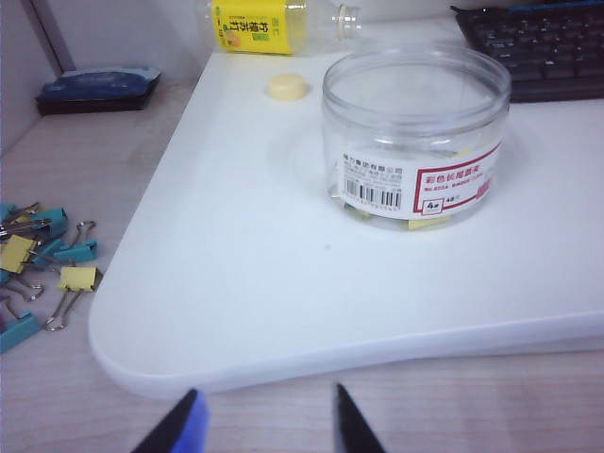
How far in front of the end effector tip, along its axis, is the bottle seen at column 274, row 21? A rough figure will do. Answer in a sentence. The approach depth from the fingertips to the bottle seen at column 274, row 21 is about 41 cm.
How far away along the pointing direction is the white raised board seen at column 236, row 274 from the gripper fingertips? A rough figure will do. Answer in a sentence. The forward distance from the fingertips along the approach axis to the white raised board seen at column 236, row 274 is 12 cm.
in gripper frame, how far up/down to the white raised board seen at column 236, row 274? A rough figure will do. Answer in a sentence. The up/down offset of the white raised board seen at column 236, row 274 from the tool axis, in gripper coordinates, is 5 cm down.
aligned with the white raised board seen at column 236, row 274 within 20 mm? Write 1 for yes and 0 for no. 0
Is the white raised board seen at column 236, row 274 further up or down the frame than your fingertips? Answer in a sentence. In the frame, the white raised board seen at column 236, row 274 appears further up.
